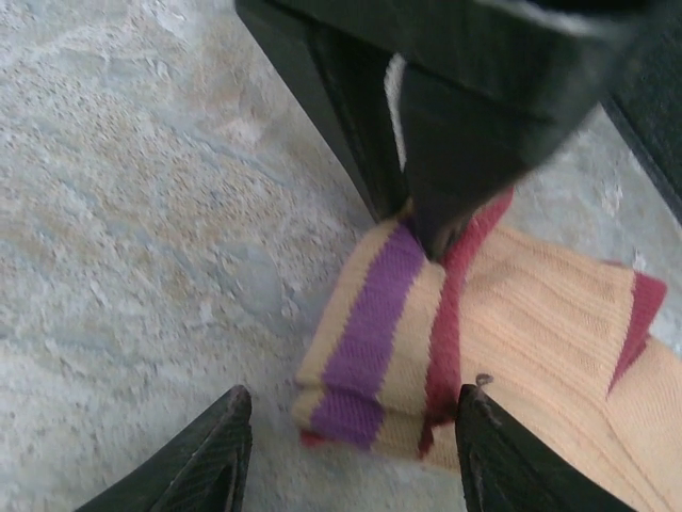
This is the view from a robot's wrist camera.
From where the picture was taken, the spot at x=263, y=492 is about four inches away.
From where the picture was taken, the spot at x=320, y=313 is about five inches away.
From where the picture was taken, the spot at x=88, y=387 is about four inches away.
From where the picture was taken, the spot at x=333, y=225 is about five inches away.
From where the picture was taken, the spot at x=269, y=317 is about four inches away.
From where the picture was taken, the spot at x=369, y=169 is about three inches away.
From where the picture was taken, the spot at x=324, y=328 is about four inches away.
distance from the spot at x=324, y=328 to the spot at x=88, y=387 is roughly two inches
